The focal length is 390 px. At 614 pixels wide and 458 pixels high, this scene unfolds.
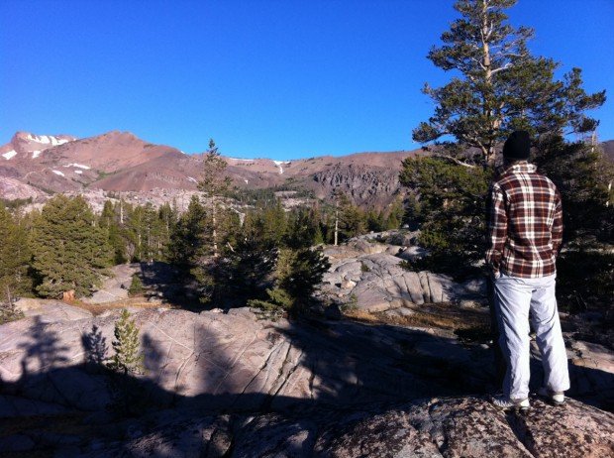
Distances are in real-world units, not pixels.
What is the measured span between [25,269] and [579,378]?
4667 centimetres

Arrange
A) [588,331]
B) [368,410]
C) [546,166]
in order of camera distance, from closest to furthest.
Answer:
[368,410]
[546,166]
[588,331]

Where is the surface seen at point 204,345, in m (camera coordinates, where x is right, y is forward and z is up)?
(-4.57, 17.42, -5.19)

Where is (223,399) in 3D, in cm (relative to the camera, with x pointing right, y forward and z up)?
(-312, 1459, -634)

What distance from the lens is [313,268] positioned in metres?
24.9

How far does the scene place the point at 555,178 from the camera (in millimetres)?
13648

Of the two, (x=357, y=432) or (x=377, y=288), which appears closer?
(x=357, y=432)

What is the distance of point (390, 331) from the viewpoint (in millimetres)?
24109

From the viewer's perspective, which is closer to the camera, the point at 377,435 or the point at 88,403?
the point at 377,435

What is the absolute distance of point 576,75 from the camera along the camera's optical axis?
14.0 metres

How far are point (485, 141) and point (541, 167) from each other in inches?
80.2

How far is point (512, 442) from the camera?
13.3 feet

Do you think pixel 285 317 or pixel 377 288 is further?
pixel 377 288

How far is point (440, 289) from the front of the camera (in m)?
41.9

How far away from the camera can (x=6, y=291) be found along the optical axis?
34094 millimetres

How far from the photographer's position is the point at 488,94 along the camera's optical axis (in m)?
13.8

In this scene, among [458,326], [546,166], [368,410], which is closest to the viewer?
[368,410]

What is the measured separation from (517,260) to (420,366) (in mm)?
14428

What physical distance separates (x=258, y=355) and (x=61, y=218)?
108ft

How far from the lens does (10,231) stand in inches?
1446

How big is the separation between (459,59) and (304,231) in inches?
519

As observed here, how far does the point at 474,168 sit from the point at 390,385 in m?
8.41

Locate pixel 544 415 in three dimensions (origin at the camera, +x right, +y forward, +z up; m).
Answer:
(2.63, 4.33, -2.07)
